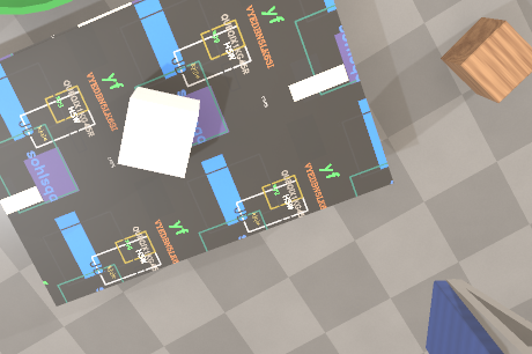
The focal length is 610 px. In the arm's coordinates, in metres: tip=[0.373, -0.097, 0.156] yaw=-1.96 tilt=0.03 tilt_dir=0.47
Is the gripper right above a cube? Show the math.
Cube: at (159, 132)
Going straight down, the gripper lands at: (182, 125)
Error right in the image ≈ -0.010 m
Error up in the image ≈ -0.003 m
Image right, in the arm's axes = (cos(yaw), sin(yaw)) = (cos(-1.96), sin(-1.96)) = (-0.379, -0.925)
Image up, in the arm's axes = (-sin(yaw), cos(yaw)) = (0.925, -0.379)
Move = error right * image right + error up * image up = -0.010 * (-0.379, -0.925) + (-0.003) * (0.925, -0.379) = (0.001, 0.010) m
Target = tip + move = (0.373, -0.097) + (0.001, 0.010) = (0.374, -0.087) m
Length of the move = sqrt(0.001^2 + 0.010^2) = 0.010 m
Lined up (within 0.02 m)? 0.010 < 0.02, so yes
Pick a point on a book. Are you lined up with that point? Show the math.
Book: at (249, 133)
Going straight down, the gripper lands at: (182, 125)
Error right in the image ≈ 0.029 m
Error up in the image ≈ -0.010 m
Image right, in the arm's axes = (cos(yaw), sin(yaw)) = (cos(-1.96), sin(-1.96)) = (-0.379, -0.925)
Image up, in the arm's axes = (-sin(yaw), cos(yaw)) = (0.925, -0.379)
Move = error right * image right + error up * image up = 0.029 * (-0.379, -0.925) + (-0.010) * (0.925, -0.379) = (-0.020, -0.023) m
Target = tip + move = (0.373, -0.097) + (-0.020, -0.023) = (0.353, -0.120) m
Length of the move = sqrt((-0.020)^2 + (-0.023)^2) = 0.030 m
Lined up (within 0.02 m)? 0.030 >= 0.02, so no
